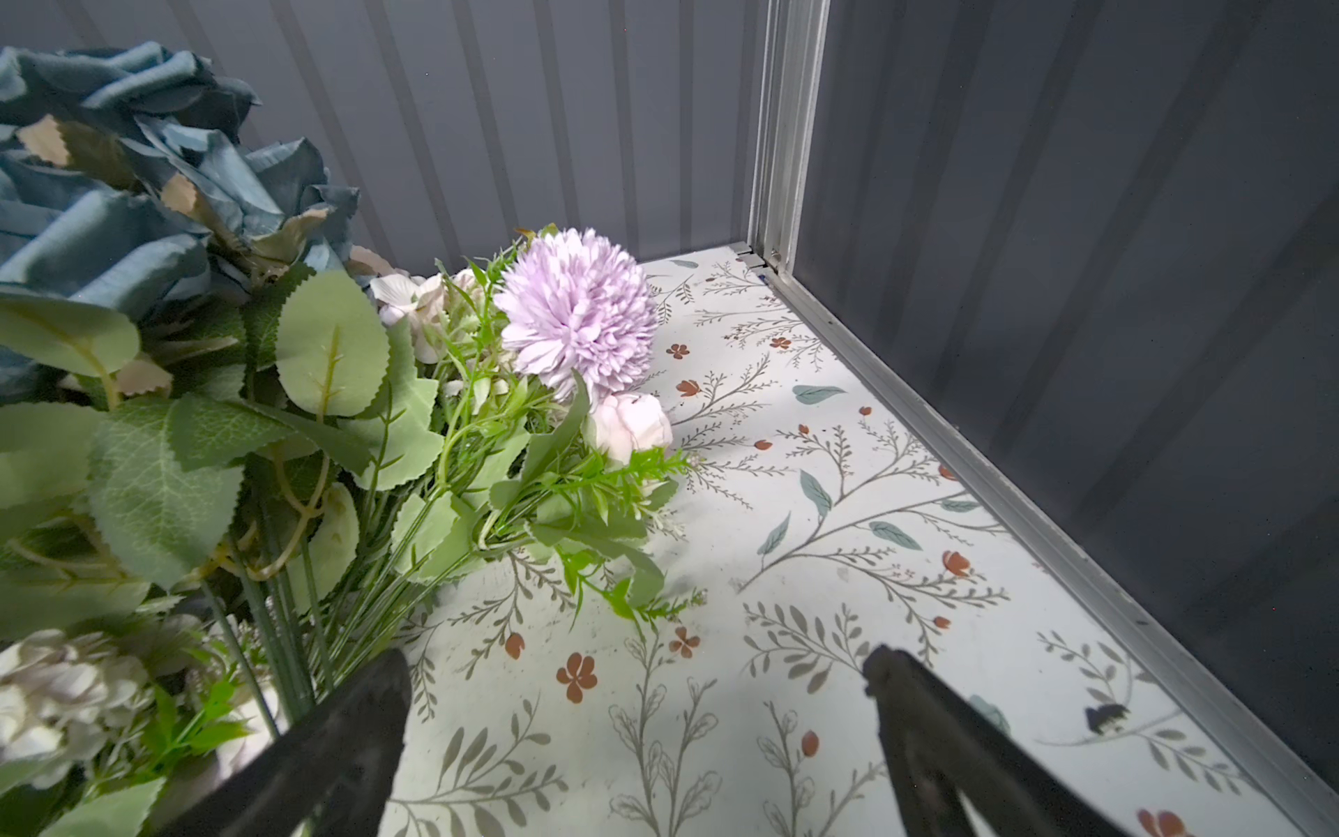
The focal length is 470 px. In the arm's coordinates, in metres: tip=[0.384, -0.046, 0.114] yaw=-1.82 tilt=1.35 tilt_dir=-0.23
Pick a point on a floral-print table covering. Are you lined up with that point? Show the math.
Floral-print table covering: pixel (704, 727)
Where the gripper would land if lowered straight down: (655, 813)
Gap right in the picture: about 0.019 m
Gap up in the picture: about 0.023 m
Picture right, in the arm's axes = (cos(yaw), sin(yaw)) = (cos(-1.82), sin(-1.82)) = (-0.247, -0.969)
Picture up, in the arm's axes = (-sin(yaw), cos(yaw)) = (0.969, -0.247)
Move = gap right * picture right + gap up * picture up = 0.019 * (-0.247, -0.969) + 0.023 * (0.969, -0.247) = (0.018, -0.024) m
New position = tip + move = (0.384, -0.046) + (0.018, -0.024) = (0.402, -0.070) m
Distance to move = sqrt(0.018^2 + (-0.024)^2) = 0.030 m
Lined up (within 0.02 m)? 0.030 >= 0.02, so no
